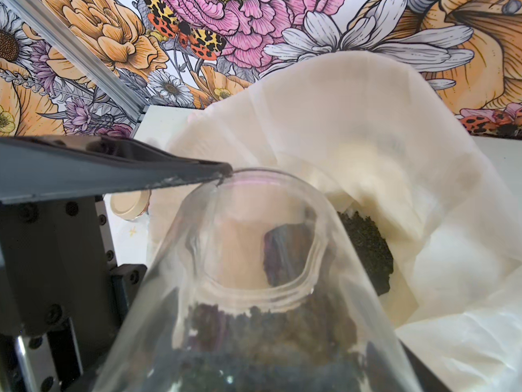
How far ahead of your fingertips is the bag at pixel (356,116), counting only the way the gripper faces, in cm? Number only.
21.2
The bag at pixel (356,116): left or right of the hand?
right
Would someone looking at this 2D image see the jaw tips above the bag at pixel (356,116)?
no
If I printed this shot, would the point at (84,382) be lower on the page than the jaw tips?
yes
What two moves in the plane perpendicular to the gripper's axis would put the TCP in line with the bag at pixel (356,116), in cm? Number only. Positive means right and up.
[10.0, 3.1]
